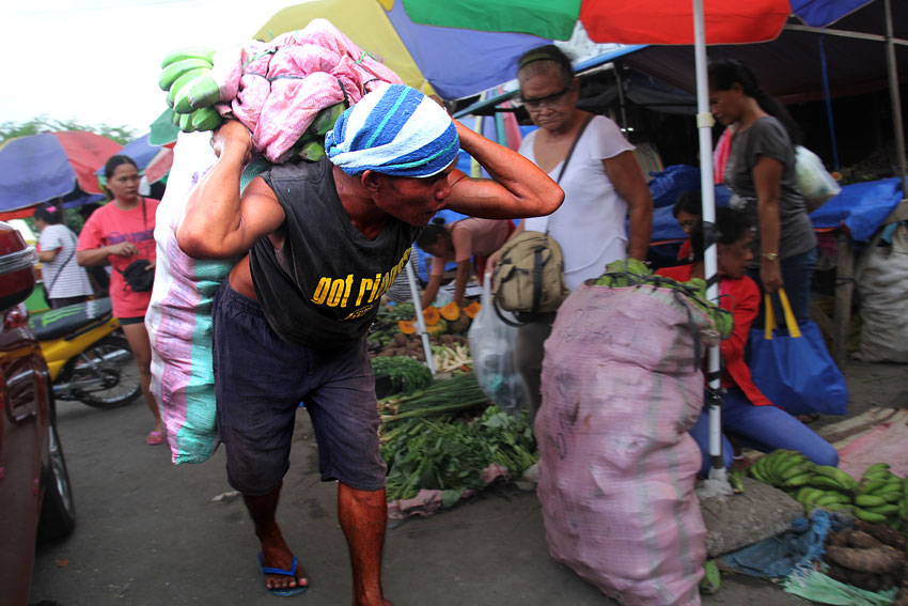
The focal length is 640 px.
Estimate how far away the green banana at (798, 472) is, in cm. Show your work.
Edge pixels: (780, 475), (816, 465)
Physical span ≈ 15.9 cm
Apparent span = √((816 - 780)² + (475 - 465)²) = 37 px
Distance from the camera = focal length · physical span / apparent span = 640 · 15.9 / 37 = 275.0 cm
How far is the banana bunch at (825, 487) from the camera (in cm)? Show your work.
Edge pixels: (795, 492), (857, 491)
Physical span ≈ 25.7 cm
Apparent span = √((857 - 795)² + (492 - 491)²) = 62 px
Distance from the camera = focal length · physical span / apparent span = 640 · 25.7 / 62 = 265.3 cm
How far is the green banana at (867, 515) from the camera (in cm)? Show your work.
Edge pixels: (852, 513), (888, 515)
Physical span ≈ 14.5 cm
Apparent span = √((888 - 852)² + (515 - 513)²) = 36 px
Distance from the camera = focal length · physical span / apparent span = 640 · 14.5 / 36 = 257.8 cm
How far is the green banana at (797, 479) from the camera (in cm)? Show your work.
Edge pixels: (780, 486), (814, 474)
Physical span ≈ 15.2 cm
Apparent span = √((814 - 780)² + (486 - 474)²) = 36 px
Distance from the camera = focal length · physical span / apparent span = 640 · 15.2 / 36 = 270.2 cm
